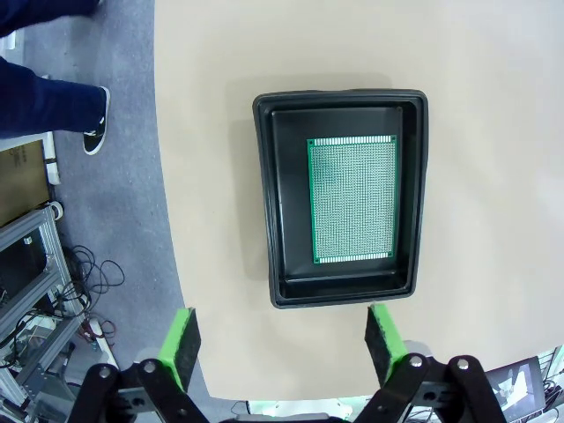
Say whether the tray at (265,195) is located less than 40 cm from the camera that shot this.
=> Yes.
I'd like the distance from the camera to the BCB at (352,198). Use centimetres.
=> 28.1
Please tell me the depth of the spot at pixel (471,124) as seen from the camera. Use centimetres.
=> 25.5
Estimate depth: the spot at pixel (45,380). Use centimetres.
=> 90.3
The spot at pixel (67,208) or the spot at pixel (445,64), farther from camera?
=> spot at pixel (67,208)
